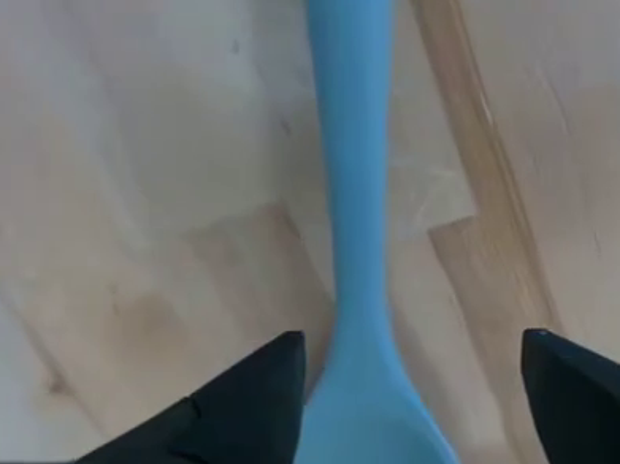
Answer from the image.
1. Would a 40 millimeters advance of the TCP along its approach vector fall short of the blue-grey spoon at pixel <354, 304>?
no
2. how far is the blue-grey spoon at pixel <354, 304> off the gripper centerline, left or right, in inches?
left: 0.6 inches
